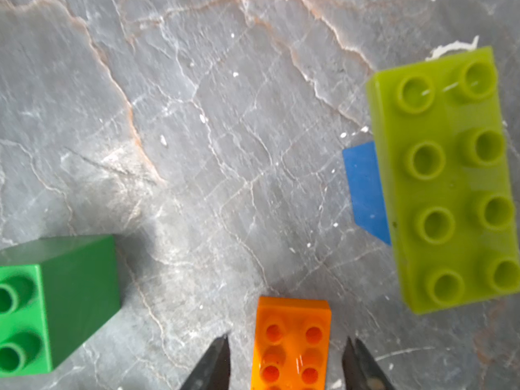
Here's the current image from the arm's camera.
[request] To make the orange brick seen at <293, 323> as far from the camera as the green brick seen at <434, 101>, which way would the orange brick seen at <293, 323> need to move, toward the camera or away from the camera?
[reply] toward the camera
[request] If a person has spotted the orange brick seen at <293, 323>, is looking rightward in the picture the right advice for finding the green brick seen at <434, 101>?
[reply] yes
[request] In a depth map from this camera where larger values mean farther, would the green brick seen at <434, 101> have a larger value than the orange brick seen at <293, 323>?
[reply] no
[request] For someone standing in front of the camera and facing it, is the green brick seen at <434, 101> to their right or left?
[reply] left
